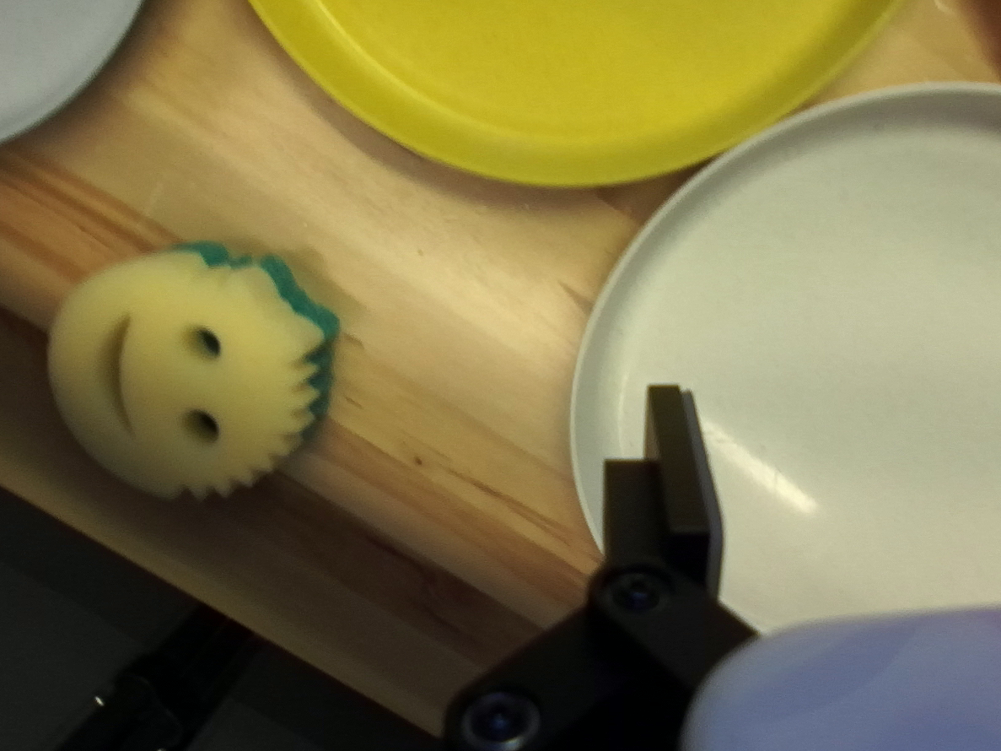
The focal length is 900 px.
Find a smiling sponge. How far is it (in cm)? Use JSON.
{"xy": [191, 337], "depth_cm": 33.8}
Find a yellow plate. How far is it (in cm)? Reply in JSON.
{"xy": [557, 67], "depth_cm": 32.2}
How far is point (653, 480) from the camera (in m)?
0.126
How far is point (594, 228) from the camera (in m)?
0.345
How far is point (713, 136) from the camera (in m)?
0.314
